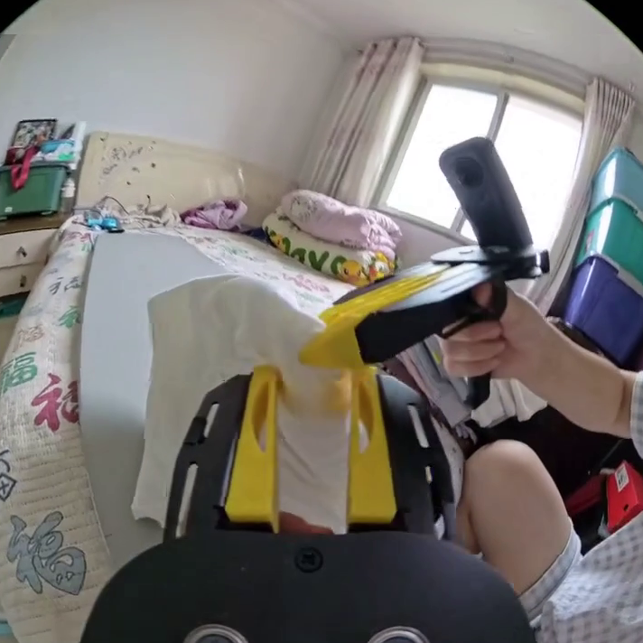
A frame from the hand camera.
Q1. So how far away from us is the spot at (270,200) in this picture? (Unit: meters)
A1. 2.37

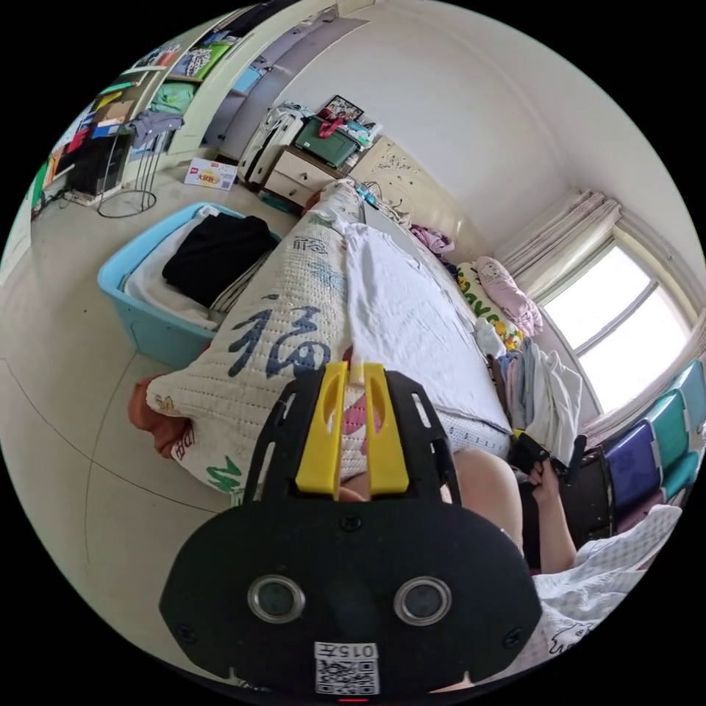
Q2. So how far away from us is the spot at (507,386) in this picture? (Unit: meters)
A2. 0.61

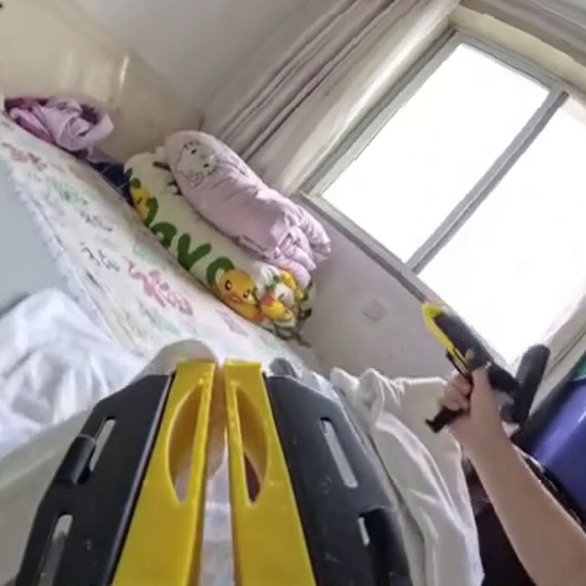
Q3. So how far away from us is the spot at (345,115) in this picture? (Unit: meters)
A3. 2.20

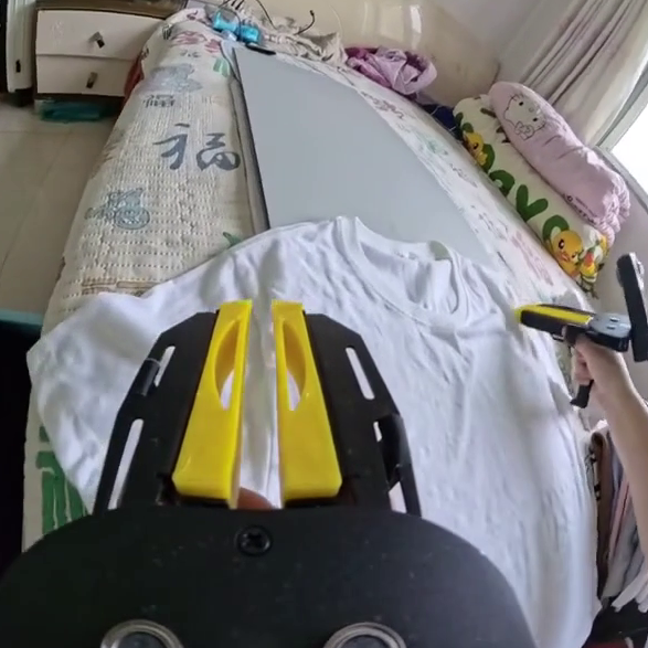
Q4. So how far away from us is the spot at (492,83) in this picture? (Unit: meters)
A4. 1.65

